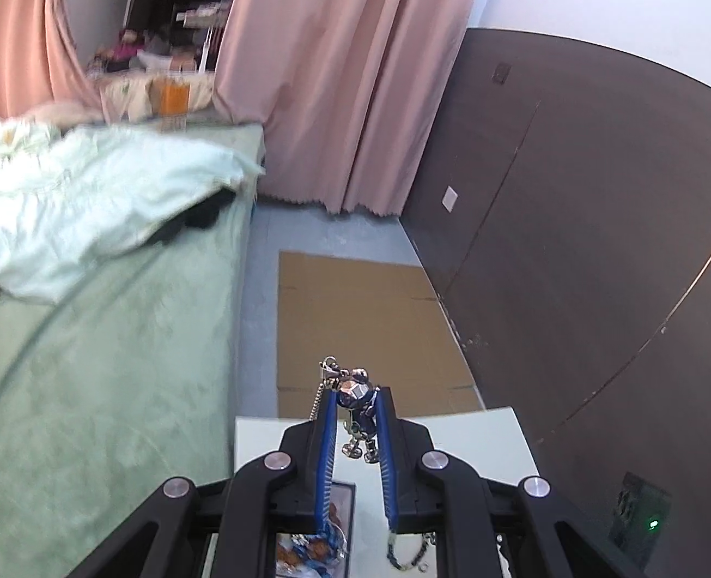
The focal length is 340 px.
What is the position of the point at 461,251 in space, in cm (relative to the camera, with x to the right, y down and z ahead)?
(43.5, -15.7, 133.1)

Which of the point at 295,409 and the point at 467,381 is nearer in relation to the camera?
the point at 295,409

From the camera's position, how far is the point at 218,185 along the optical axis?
71.5 centimetres

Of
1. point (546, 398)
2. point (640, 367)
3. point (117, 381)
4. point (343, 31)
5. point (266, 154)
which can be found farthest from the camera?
point (266, 154)

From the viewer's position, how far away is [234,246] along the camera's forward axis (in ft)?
2.29

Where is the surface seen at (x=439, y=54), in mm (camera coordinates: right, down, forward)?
(388, -1101, 1245)

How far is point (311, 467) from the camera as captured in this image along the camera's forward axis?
0.242 ft

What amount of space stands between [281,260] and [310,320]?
14.34 inches

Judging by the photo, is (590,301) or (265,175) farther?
(265,175)

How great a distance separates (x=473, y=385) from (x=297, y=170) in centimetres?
127.1

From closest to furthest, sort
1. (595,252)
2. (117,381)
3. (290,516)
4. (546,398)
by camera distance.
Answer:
(290,516), (117,381), (595,252), (546,398)

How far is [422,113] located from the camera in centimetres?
145.4

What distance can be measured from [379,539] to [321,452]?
0.36 meters

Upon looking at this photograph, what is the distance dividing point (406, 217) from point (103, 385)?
1.73 m

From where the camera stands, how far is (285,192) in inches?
65.77

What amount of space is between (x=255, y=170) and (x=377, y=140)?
908 mm

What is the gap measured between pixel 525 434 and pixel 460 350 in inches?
17.91

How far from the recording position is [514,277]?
1014 millimetres

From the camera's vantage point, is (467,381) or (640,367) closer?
(640,367)

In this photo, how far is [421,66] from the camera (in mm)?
1292

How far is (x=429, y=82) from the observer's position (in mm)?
1336

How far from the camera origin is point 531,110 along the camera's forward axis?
92.4 cm

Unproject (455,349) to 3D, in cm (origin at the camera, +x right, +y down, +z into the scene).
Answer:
(39.5, 23.4, 126.2)
